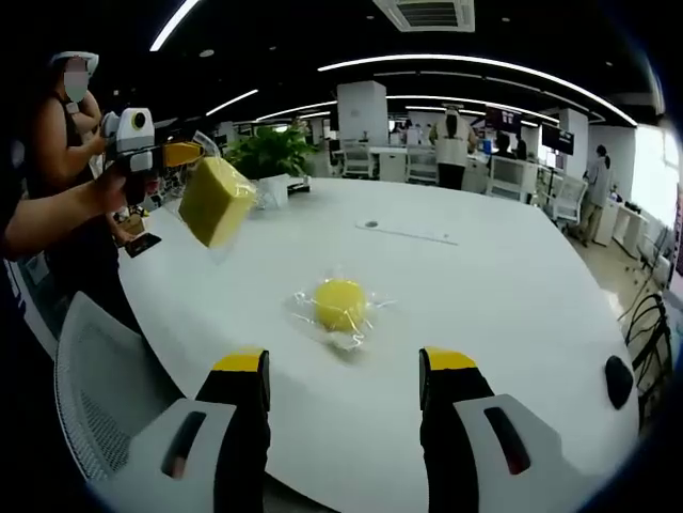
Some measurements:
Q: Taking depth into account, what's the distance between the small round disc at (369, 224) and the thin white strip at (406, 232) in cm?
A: About 11.1 cm
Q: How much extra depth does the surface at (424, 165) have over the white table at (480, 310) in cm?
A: About 257.9 cm
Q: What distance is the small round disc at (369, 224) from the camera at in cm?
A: About 64.2 cm
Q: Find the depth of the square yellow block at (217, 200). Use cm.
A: About 19.5 cm
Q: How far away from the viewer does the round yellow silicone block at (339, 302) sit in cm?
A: About 31.0 cm
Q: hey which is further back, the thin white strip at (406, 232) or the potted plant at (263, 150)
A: The potted plant
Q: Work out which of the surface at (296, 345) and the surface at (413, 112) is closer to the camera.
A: The surface at (296, 345)
